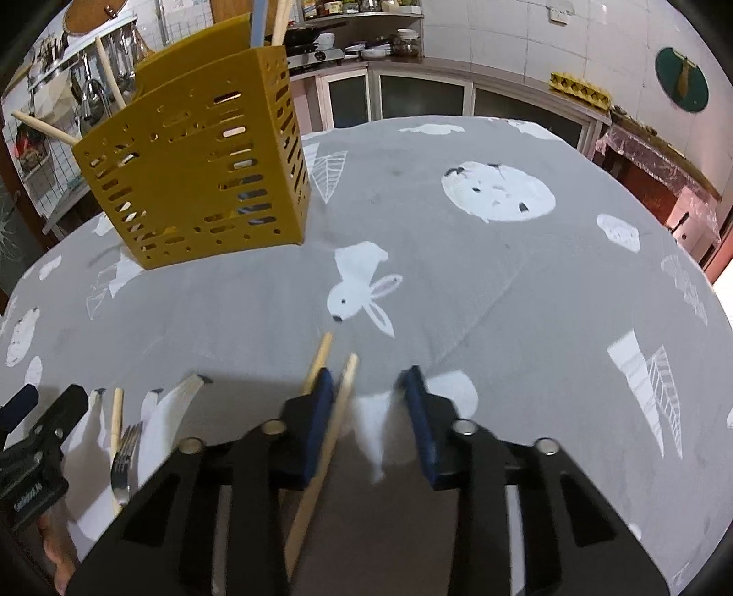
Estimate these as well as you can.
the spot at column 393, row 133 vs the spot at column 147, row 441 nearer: The spot at column 147, row 441.
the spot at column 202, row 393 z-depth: 0.121 m.
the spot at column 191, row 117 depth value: 0.104 m.
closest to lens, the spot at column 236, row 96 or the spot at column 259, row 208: The spot at column 236, row 96.
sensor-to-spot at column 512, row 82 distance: 0.693 m.
